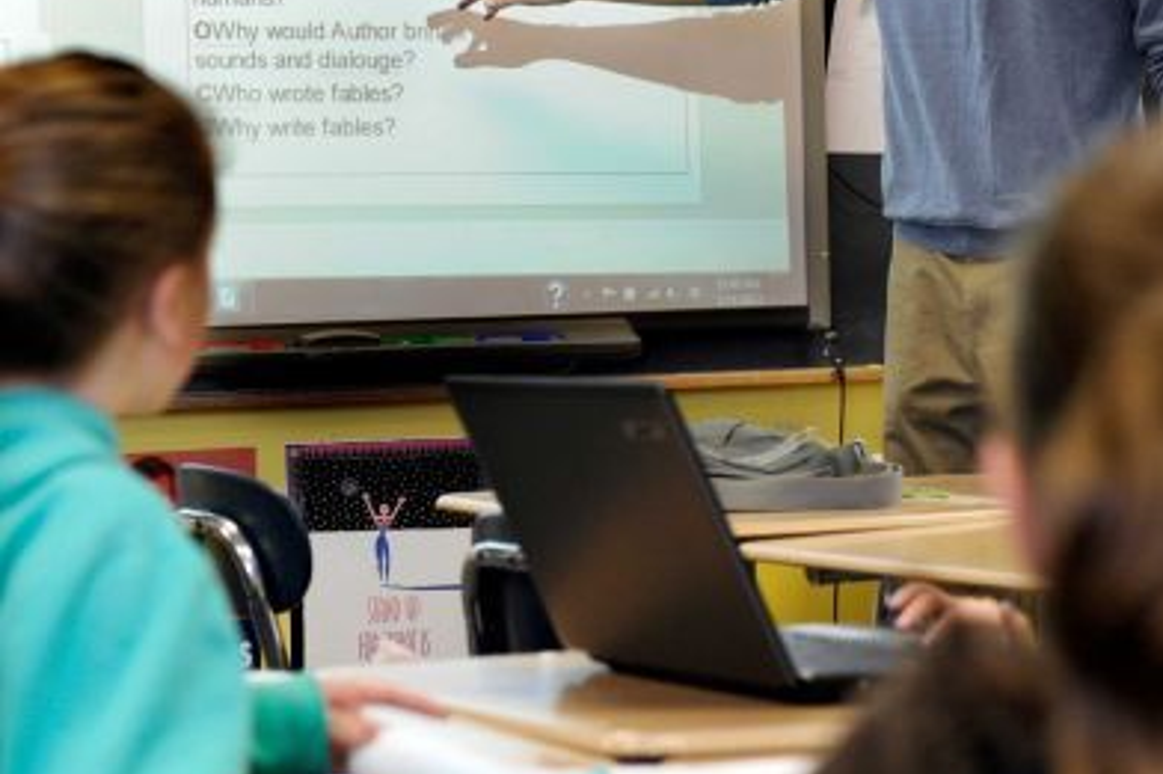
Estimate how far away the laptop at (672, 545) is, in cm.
179.9
